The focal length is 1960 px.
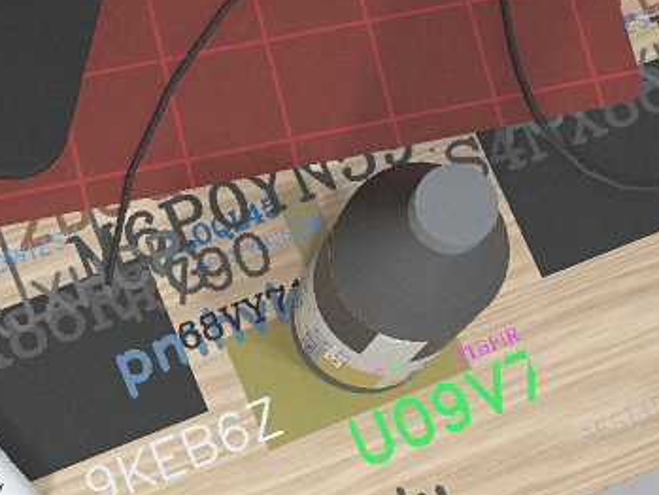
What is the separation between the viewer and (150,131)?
0.891 meters

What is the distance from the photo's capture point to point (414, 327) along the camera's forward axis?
2.452 ft

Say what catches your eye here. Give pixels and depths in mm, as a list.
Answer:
- bottle [401,274]: 730 mm

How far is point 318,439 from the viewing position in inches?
34.33

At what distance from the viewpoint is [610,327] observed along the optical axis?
905 millimetres

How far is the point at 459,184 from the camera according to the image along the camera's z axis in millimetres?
702

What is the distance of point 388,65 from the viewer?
92.0 centimetres

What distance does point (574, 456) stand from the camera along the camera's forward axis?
0.888m

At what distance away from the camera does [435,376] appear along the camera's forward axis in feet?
2.910
